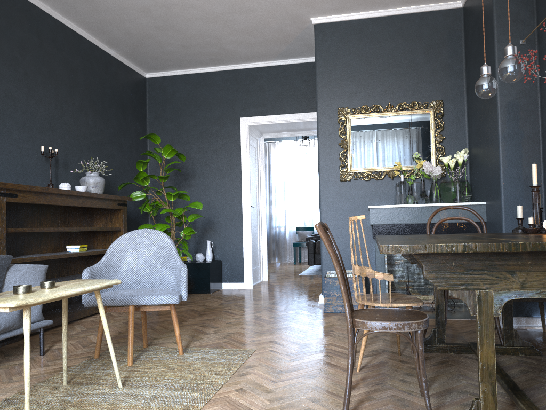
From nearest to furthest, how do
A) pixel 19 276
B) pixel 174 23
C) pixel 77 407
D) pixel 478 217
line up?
pixel 77 407 → pixel 19 276 → pixel 478 217 → pixel 174 23

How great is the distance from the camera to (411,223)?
419cm

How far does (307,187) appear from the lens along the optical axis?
10745 millimetres

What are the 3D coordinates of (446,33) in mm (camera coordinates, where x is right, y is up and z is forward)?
(1746, 1795, 4756)

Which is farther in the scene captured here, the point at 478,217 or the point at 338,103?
the point at 338,103

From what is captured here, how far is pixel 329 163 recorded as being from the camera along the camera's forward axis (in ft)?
16.3

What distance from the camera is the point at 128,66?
617 centimetres

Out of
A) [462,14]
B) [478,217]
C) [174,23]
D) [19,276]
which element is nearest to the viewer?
[19,276]

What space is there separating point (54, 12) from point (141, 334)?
332 cm

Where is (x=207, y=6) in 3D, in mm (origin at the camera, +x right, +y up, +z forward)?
(-647, 2037, 4683)

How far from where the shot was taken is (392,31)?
192 inches

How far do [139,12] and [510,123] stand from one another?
3.61 metres

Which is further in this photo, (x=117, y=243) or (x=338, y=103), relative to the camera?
(x=338, y=103)

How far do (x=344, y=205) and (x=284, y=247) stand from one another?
597 cm

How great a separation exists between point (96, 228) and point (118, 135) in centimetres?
165

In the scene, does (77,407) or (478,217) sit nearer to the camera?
(77,407)

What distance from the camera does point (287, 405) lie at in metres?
2.11

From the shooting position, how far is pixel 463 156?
446cm

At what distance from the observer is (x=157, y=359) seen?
2.91 metres

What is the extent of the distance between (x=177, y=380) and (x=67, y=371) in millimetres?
710

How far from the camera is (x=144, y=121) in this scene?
6547 mm

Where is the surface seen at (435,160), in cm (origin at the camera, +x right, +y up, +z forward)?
(162, 51, 471)

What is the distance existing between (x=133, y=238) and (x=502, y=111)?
289 centimetres
